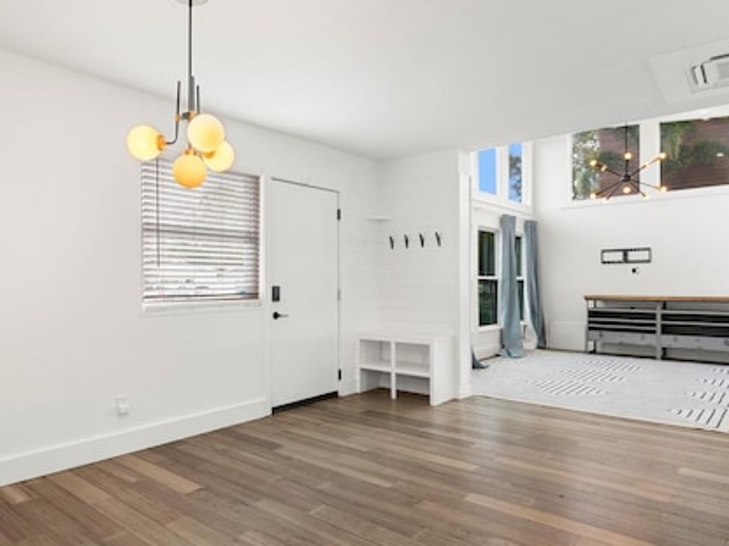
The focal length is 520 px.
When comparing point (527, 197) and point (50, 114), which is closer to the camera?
point (50, 114)

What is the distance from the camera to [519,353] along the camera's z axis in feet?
27.4

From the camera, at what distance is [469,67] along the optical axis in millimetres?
3540

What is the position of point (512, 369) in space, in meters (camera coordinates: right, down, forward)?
(1.92, 1.29, 7.21)

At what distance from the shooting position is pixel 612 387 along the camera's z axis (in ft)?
19.8

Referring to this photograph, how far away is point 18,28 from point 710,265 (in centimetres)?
878

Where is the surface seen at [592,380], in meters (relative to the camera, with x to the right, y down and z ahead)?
(2.62, 1.26, 6.43)

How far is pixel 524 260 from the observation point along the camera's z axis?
9326 millimetres

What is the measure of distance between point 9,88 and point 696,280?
8.76 metres

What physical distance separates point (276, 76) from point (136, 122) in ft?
3.58

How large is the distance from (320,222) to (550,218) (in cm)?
557

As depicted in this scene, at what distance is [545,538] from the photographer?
2532mm

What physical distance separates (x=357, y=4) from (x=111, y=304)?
2440 millimetres

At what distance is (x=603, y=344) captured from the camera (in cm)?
881

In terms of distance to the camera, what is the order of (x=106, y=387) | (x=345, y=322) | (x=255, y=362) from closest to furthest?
(x=106, y=387)
(x=255, y=362)
(x=345, y=322)

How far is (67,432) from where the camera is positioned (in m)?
3.20

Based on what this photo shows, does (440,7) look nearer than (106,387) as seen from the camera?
Yes

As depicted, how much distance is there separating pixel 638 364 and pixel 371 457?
5433mm

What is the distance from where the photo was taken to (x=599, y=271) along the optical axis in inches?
354

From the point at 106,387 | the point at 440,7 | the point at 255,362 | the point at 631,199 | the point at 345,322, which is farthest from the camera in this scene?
the point at 631,199

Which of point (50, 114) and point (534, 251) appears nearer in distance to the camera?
point (50, 114)

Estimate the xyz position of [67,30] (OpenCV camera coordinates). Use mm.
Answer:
(-1654, -1348, 2783)

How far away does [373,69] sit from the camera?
3.48m
